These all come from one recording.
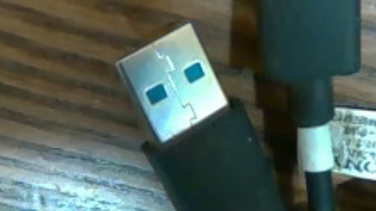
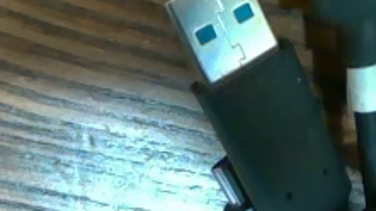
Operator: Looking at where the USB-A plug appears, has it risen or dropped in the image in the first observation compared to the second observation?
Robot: dropped
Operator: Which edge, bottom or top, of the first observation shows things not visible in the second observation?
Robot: top
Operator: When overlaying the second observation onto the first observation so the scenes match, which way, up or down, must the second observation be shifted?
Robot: down
